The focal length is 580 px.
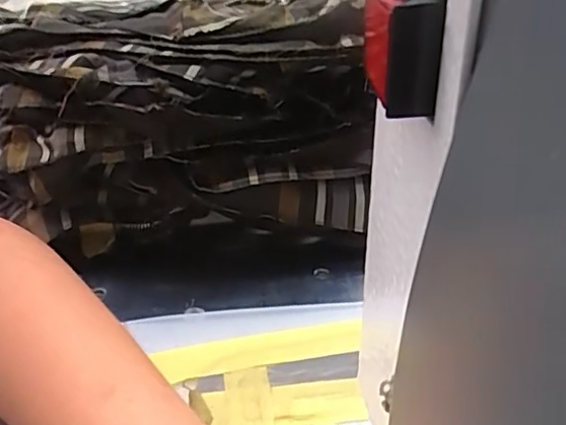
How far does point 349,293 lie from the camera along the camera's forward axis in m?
0.376

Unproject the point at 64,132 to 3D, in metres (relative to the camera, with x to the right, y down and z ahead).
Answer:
(-0.141, -0.052, 0.371)

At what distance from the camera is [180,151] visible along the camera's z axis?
1.208ft

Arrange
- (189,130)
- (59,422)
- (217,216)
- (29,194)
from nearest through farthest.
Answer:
(59,422) < (189,130) < (29,194) < (217,216)

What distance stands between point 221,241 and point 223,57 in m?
0.146

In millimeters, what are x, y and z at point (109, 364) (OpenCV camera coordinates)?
(-77, 67, 260)

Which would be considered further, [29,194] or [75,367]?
[29,194]

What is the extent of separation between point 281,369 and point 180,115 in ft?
0.505

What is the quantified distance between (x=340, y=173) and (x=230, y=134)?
93 mm

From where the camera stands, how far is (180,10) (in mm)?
394

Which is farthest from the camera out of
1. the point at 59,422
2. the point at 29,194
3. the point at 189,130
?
the point at 29,194

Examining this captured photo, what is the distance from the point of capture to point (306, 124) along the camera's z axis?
382 mm

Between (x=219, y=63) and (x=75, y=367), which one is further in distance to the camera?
(x=219, y=63)

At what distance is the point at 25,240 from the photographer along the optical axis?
0.316 metres

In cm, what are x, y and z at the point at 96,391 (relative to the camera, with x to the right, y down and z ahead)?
(-7.8, 7.4, 24.5)

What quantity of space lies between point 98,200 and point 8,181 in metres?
0.064

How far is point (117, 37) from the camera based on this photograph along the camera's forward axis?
0.371 meters

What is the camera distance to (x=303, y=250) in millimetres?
437

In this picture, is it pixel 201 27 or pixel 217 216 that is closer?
pixel 201 27

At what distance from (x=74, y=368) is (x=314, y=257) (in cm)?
20.9

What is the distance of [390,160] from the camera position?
0.372 feet

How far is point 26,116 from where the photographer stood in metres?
0.391

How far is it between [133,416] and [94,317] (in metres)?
0.066
